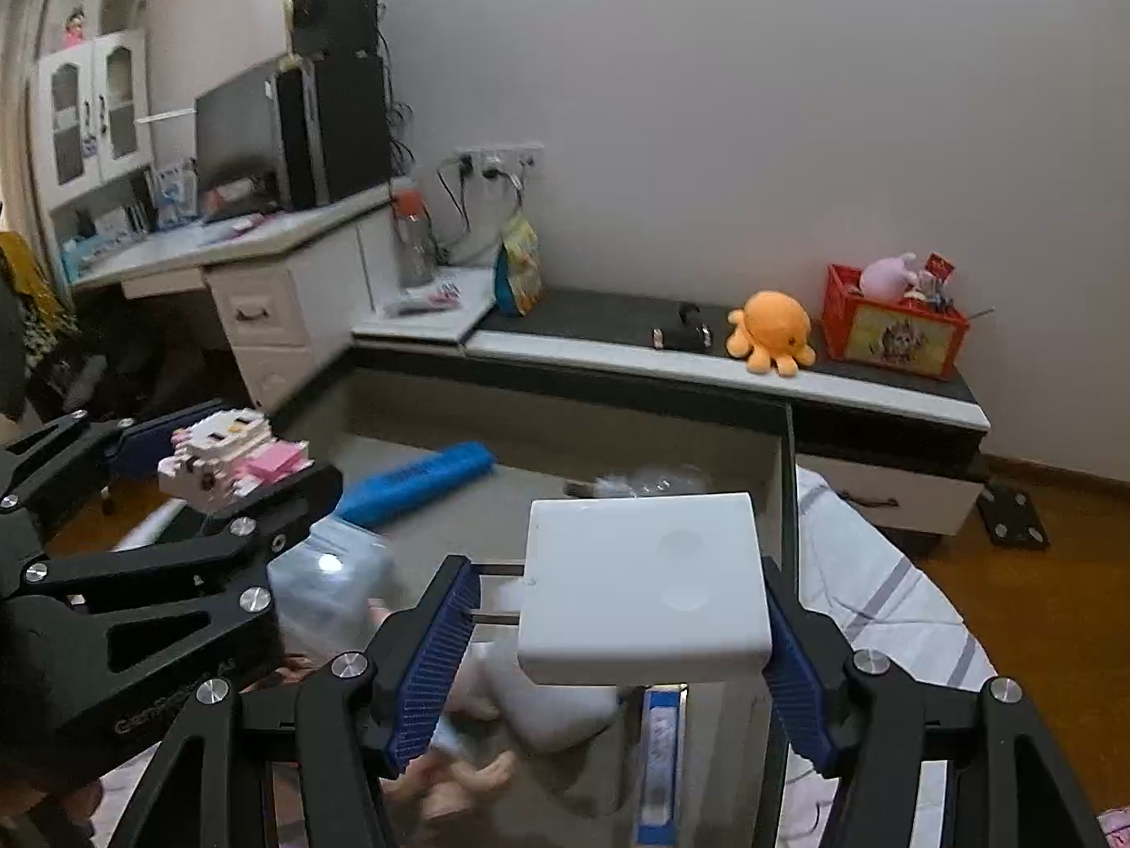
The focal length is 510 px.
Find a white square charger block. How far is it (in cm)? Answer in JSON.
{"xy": [645, 590], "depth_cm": 9.5}
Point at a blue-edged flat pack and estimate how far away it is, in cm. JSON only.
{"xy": [658, 770], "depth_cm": 14.1}
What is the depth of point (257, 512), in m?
0.111
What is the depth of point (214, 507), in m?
0.126
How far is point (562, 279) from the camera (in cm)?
128.9
